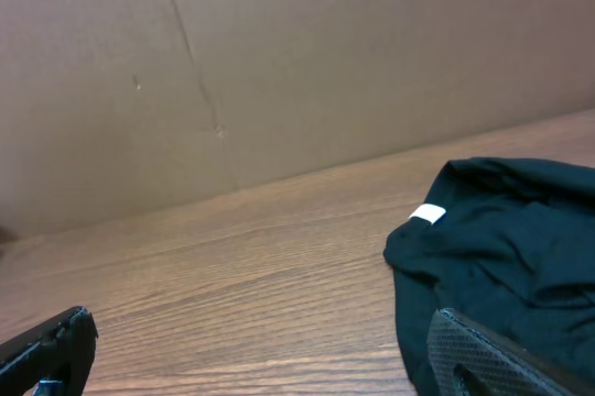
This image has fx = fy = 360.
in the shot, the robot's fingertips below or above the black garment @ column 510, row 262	below
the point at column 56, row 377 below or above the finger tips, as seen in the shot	below
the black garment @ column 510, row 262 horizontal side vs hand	right
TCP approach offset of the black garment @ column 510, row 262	6.8 inches
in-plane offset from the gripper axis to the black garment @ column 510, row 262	right by 8.0 inches, down by 3.9 inches
